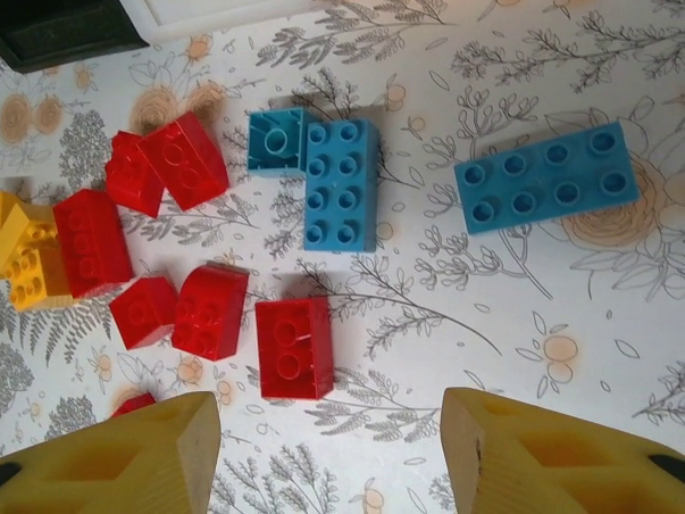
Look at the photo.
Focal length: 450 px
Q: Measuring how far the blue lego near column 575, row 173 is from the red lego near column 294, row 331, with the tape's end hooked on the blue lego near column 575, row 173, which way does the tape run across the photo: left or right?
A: Left
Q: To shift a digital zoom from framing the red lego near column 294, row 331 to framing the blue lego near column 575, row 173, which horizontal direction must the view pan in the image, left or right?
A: Right
